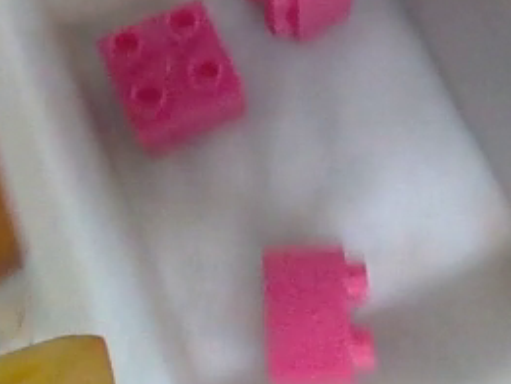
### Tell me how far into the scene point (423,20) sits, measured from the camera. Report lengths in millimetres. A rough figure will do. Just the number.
219

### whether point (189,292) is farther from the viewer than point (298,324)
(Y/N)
Y.

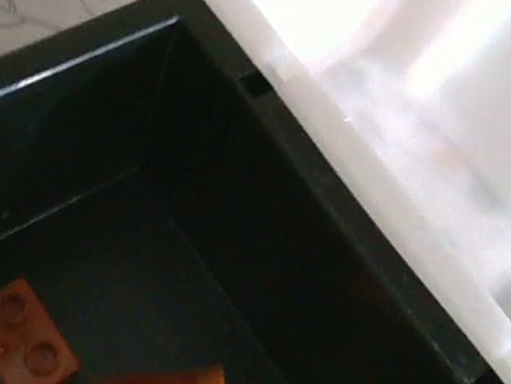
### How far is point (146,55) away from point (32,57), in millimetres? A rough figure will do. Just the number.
31

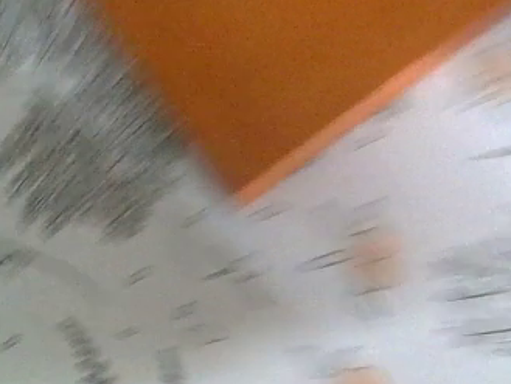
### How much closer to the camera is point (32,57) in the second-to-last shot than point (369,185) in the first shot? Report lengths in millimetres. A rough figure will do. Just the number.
73

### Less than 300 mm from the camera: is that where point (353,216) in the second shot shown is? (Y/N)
Y.

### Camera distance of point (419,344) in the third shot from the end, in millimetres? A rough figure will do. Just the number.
209

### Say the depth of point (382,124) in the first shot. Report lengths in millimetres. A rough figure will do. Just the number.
222

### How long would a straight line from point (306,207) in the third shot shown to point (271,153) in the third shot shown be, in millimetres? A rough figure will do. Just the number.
22

